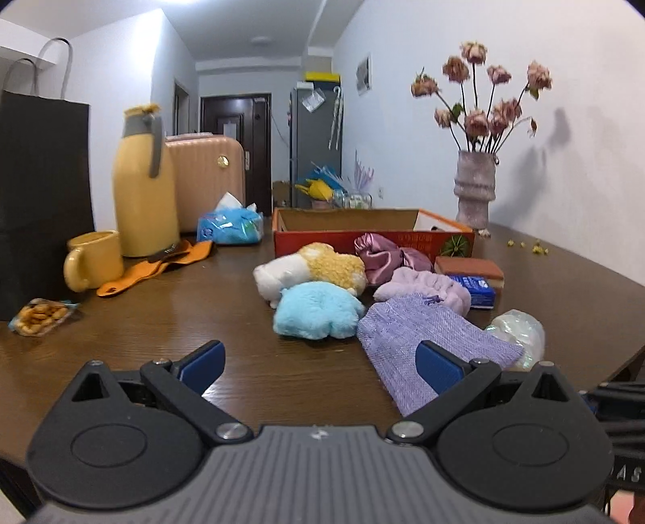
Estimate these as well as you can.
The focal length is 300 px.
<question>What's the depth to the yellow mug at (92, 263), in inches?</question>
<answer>14.6 inches</answer>
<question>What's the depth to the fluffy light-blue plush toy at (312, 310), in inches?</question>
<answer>11.3 inches</answer>
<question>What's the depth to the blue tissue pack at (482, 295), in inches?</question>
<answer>13.3 inches</answer>
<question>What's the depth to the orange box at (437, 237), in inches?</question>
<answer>17.7 inches</answer>
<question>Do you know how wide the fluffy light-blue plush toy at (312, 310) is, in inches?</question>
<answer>3.2 inches</answer>
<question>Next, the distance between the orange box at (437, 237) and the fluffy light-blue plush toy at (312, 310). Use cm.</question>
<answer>26.7 centimetres</answer>
